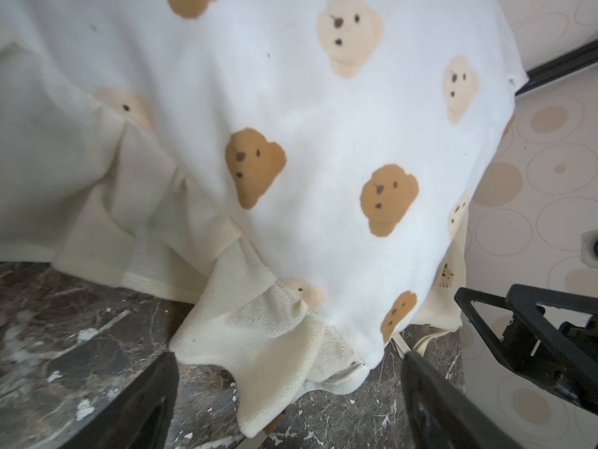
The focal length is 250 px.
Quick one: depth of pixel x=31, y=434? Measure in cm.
The camera depth at pixel x=31, y=434 is 12.6 cm.

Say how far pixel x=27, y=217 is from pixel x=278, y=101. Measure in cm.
A string stretched from pixel x=27, y=217 to pixel x=278, y=101 would measure 14.3 cm.

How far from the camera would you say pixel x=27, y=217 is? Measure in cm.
In this image, the depth of pixel x=27, y=217 is roughly 12.5 cm.

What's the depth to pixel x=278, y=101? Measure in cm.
The z-distance from the camera to pixel x=278, y=101 is 12.9 cm.

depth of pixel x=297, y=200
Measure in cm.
Pixel x=297, y=200 is at a depth of 14.2 cm.

